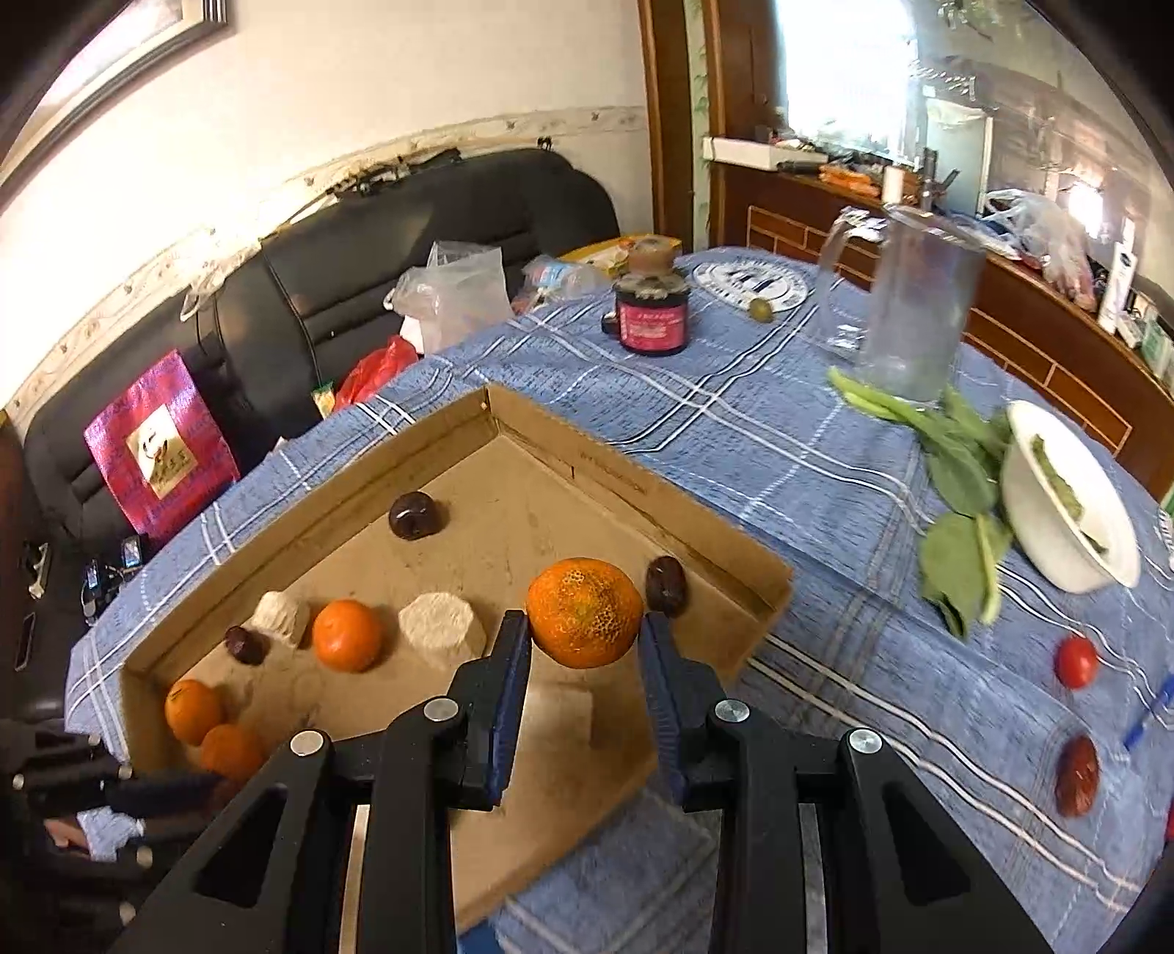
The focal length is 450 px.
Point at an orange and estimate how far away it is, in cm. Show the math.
Location: (585, 610)
Endpoints: (530, 625), (640, 598)
Span in the image = √((640 - 530)² + (625 - 598)²) = 113 px
Actual span ≈ 3.0 cm
Distance from the camera = focal length · actual span / span in the image = 450 · 3.0 / 113 = 11.9 cm
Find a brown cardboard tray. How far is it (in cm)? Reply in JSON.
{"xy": [527, 492], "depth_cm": 24.7}
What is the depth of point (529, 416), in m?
0.243
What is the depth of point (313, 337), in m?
0.828
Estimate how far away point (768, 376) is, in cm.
30.6
